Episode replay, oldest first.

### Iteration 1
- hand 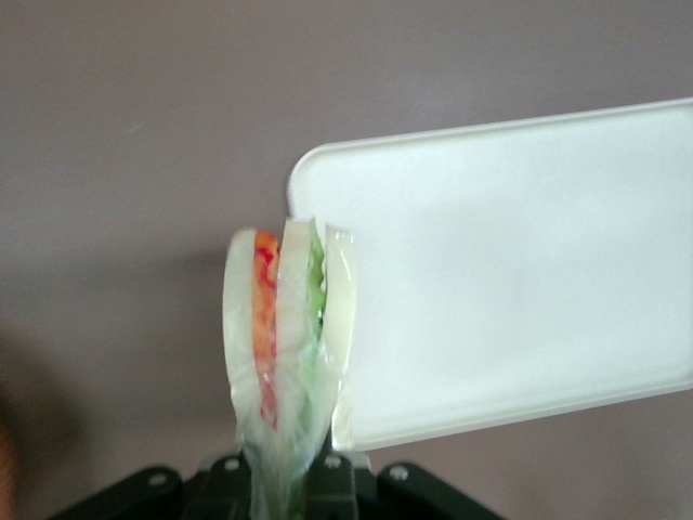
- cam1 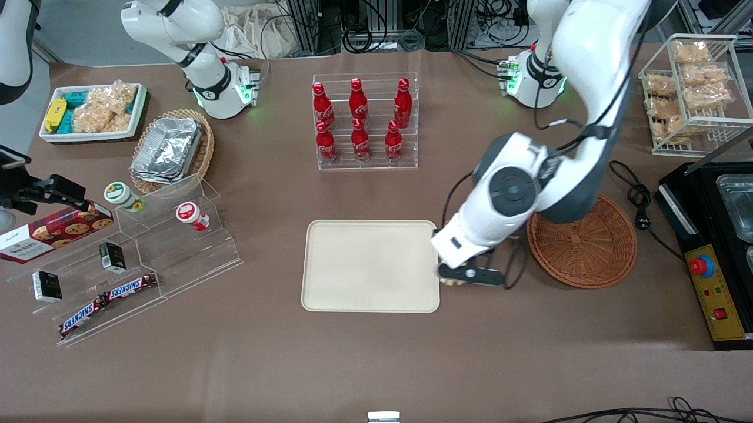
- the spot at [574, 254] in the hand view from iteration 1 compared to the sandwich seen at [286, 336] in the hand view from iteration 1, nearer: sandwich seen at [286, 336] in the hand view from iteration 1

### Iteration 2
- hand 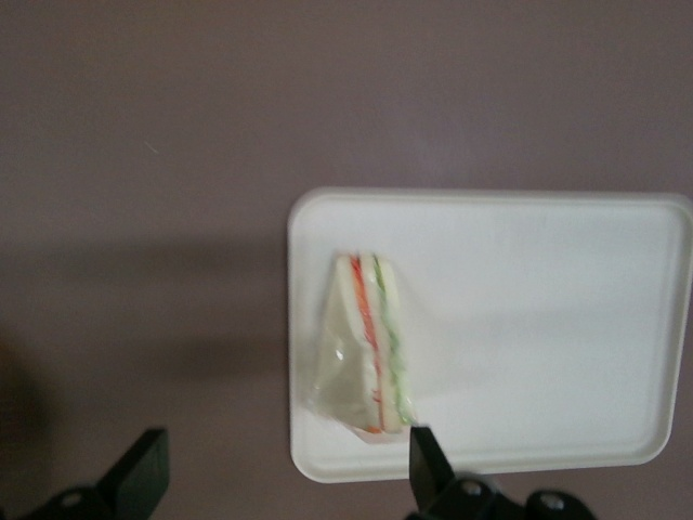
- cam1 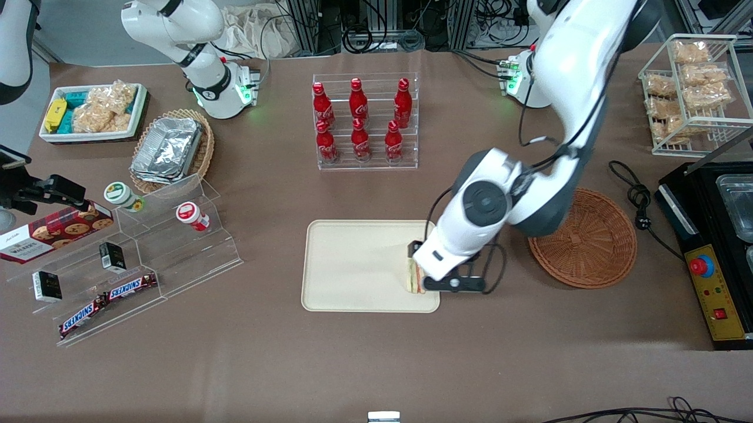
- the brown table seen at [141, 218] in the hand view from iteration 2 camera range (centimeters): 34.5
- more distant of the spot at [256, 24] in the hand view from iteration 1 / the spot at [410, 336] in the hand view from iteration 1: spot at [410, 336] in the hand view from iteration 1
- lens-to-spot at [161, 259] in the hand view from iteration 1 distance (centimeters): 35.3
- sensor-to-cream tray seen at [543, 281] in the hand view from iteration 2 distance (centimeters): 39.0
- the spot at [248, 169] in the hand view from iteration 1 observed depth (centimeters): 34.8
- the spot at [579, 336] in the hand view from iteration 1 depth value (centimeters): 40.2
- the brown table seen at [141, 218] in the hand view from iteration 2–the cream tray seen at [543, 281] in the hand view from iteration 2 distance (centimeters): 35.9
